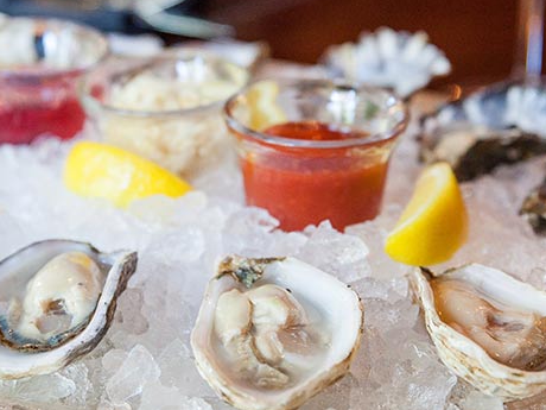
### The lemon wedge @ 118,175 is how far from the camera?
Around 0.736 metres

### the camera and the small glass sauce cup @ 316,149 less than 0.3 metres apart?
No

### Which of the spot at 176,266 and the spot at 46,102 is the camera farther from?
The spot at 46,102

### Looking at this photo, what's the depth of the spot at 477,229?
Around 0.721 metres

### Give the depth of the spot at 486,29 relative to the camera.
Around 1.023 metres

